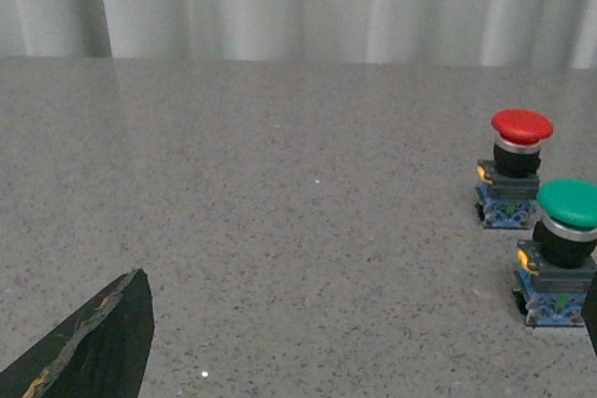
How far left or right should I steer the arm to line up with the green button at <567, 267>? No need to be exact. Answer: Right 12 centimeters
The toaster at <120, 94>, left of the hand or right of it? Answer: Not visible
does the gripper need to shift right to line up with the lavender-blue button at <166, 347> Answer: Not found
